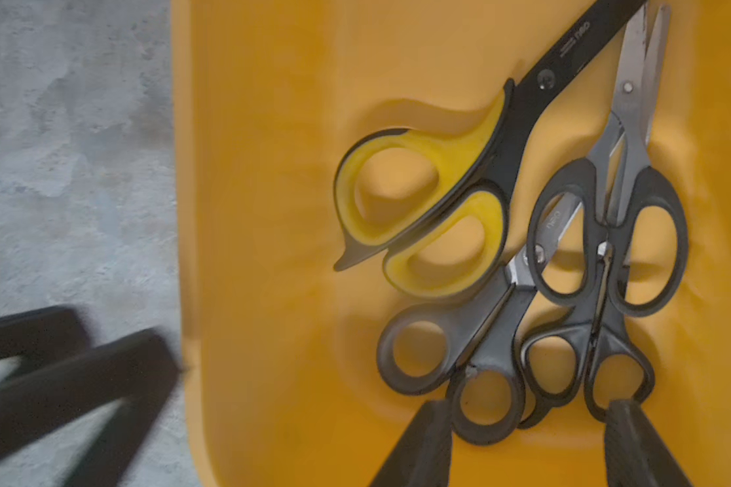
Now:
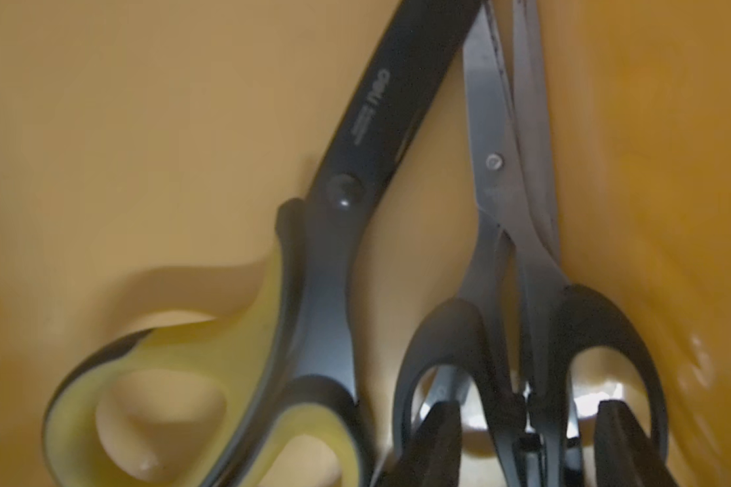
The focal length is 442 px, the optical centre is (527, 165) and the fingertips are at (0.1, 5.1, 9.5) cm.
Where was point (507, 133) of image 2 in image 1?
[639, 74]
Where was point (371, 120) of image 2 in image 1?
[572, 46]
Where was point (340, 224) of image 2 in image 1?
[535, 99]
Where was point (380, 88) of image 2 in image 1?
[582, 31]
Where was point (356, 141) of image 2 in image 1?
[561, 55]
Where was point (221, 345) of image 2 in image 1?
[453, 144]
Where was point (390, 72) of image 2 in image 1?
[590, 24]
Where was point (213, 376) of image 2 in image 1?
[441, 161]
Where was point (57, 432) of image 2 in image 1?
[347, 168]
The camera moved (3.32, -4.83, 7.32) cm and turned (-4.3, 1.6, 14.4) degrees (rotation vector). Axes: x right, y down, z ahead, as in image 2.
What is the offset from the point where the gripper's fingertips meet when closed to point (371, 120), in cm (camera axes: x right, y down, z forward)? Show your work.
In image 1: (572, 46)
Lens distortion: small
With the camera's turn undone = (572, 46) rotated by (4.3, -1.6, -14.4) degrees = (525, 4)
Shift in x = 525 - 371 = 154 px
Pixels from centre = 525 - 527 = -2 px
Depth = (focal length · move right - pixels from centre · move ahead) / shift = (442 · 3.32 - (-2) · 7.32) / 154 = (1467.44 - (-14.64)) / 154 = 1482.08 / 154 = 9.6 cm
Right of the camera = (x - centre x) · depth / focal length = (371 - 527) · 9.6 / 442 = -3.4 cm
Down from the camera = (y - centre y) · depth / focal length = (120 - 165) · 9.6 / 442 = -1.0 cm
Offset = (right, down, depth) - fingertips = (-3.4, -1.0, 9.6) - (0.1, 5.1, 9.5) = (-3.5, -6.1, 0.1) cm
Between the fingers? no
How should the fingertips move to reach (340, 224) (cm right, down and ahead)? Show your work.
In image 1: (535, 99)
Lens distortion: small
With the camera's turn undone = (535, 99) rotated by (4.3, -1.6, -14.4) degrees = (502, 67)
Shift in x = 502 - 340 = 162 px
Pixels from centre = 502 - 527 = -25 px
Depth = (focal length · move right - pixels from centre · move ahead) / shift = (442 · 3.32 - (-25) · 7.32) / 162 = (1467.44 - (-183)) / 162 = 1650.44 / 162 = 10.2 cm
Right of the camera = (x - centre x) · depth / focal length = (340 - 527) · 10.2 / 442 = -4.3 cm
Down from the camera = (y - centre y) · depth / focal length = (224 - 165) · 10.2 / 442 = 1.4 cm
Offset = (right, down, depth) - fingertips = (-4.3, 1.4, 10.2) - (0.1, 5.1, 9.5) = (-4.4, -3.7, 0.7) cm
Between the fingers? no
